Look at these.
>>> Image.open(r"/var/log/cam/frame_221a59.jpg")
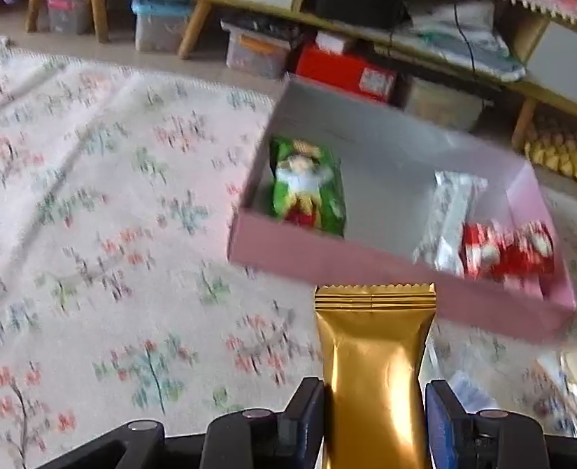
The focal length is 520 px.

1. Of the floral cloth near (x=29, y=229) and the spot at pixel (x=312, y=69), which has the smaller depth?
floral cloth near (x=29, y=229)
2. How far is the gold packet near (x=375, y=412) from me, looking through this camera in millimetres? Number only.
126
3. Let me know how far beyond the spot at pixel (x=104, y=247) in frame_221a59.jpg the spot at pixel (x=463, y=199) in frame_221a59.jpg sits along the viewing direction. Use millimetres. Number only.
78
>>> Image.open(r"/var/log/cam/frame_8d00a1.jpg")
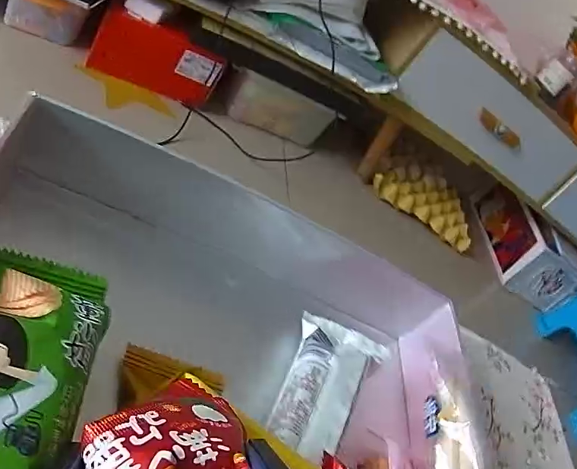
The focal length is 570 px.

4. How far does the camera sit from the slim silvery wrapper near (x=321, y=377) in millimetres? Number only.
233
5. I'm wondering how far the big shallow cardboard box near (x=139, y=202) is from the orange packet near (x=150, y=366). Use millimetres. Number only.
87
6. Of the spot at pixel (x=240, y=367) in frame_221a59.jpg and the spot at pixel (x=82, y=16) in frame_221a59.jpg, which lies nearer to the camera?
spot at pixel (x=240, y=367) in frame_221a59.jpg
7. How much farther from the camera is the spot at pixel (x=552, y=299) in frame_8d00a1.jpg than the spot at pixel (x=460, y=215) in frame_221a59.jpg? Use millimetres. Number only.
943
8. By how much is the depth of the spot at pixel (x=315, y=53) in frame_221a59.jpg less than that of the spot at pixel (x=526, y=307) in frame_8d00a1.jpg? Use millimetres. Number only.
202
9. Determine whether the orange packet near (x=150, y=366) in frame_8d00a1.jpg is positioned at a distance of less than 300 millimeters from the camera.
yes
